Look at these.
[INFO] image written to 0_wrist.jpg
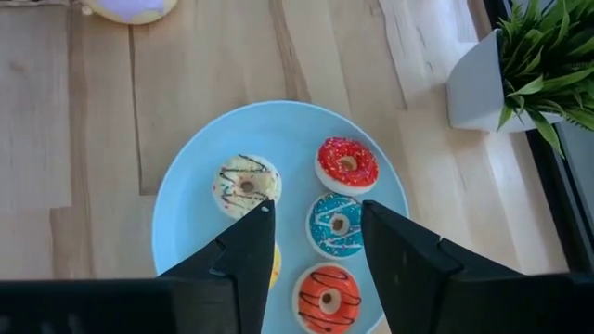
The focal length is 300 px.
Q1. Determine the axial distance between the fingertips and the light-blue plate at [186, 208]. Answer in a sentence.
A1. Along the tool axis, the light-blue plate at [186, 208] sits beyond the tool tip by 9.4 centimetres.

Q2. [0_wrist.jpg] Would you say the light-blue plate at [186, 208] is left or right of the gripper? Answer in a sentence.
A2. The lateral correction needed for the light-blue plate at [186, 208] is to the left.

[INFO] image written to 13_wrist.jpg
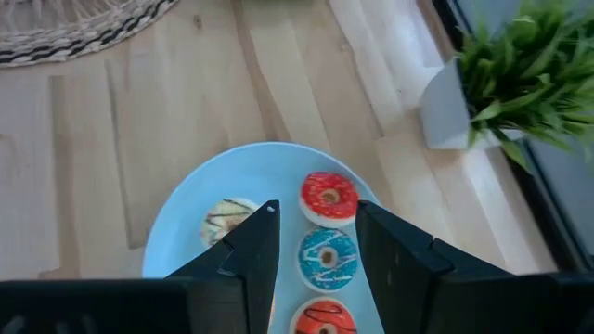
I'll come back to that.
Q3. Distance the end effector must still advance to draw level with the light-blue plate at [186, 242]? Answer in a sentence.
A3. The fingertips would draw level with the light-blue plate at [186, 242] after a forward move of 9.2 centimetres.

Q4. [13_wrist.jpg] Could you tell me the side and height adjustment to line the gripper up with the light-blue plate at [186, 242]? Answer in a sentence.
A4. To point right at the light-blue plate at [186, 242], I need to shift 9.1 centimetres left and 7.5 centimetres down.

